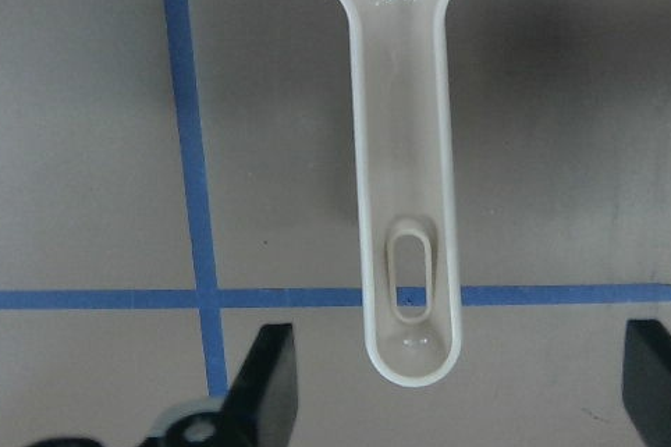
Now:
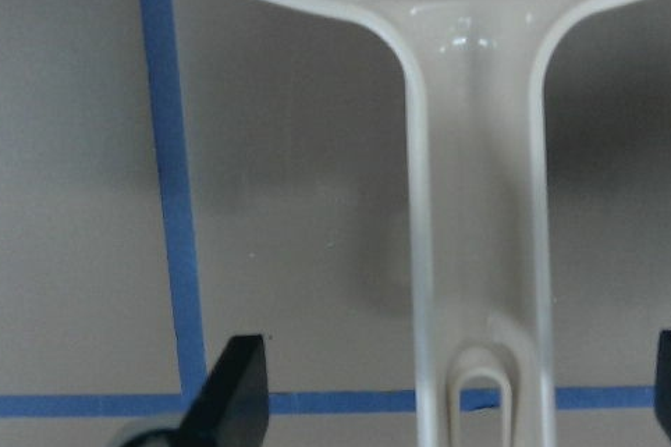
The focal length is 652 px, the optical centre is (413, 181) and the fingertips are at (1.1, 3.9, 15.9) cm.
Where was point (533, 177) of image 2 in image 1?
[442, 88]
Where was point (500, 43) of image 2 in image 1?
out of view
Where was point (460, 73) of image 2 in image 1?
[390, 20]
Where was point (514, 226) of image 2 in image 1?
[430, 125]
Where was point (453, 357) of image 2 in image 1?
[389, 224]
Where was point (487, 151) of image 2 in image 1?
[410, 77]
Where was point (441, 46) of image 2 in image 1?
[376, 1]
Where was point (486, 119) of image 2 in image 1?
[409, 53]
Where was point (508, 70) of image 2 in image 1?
[422, 16]
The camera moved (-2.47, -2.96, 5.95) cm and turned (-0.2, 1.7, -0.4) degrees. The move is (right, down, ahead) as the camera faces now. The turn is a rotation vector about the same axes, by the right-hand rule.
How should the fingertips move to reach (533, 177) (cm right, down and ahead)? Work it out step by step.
Match in image 1: (442, 88)
Lens distortion: small
Corrected for the turn = (442, 88) rotated by (0.2, -1.7, 0.4) degrees = (423, 86)
Parallax in x = 423 - 533 = -110 px
Pixels from centre = 423 - 413 = 10 px
Depth = (focal length · move right - pixels from centre · move ahead) / parallax = (652 · (-2.47) - 10 · 5.95) / (-110) = (-1610.44 - 59.5) / (-110) = -1669.94 / (-110) = 15.2 cm
Right of the camera = (x - centre x) · depth / focal length = (533 - 413) · 15.2 / 652 = 2.8 cm
Down from the camera = (y - centre y) · depth / focal length = (177 - 181) · 15.2 / 652 = -0.1 cm
From the fingertips = (right, down, depth) - fingertips = (2.8, -0.1, 15.2) - (1.1, 3.9, 15.9) = (1.7, -4.0, -0.7) cm
Between the fingers? no
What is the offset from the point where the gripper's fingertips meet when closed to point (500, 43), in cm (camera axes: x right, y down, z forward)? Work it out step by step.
Match in image 1: out of view, so can't triangulate
Estimated depth ≈ 14.6 cm
Right of the camera = (x - centre x) · depth / focal length = (500 - 413) · 14.6 / 652 = 1.9 cm
Down from the camera = (y - centre y) · depth / focal length = (43 - 181) · 14.6 / 652 = -3.1 cm
From the fingertips = (right, down, depth) - fingertips = (1.9, -3.1, 14.6) - (1.1, 3.9, 15.9) = (0.8, -7.0, -1.3) cm
Between the fingers? no
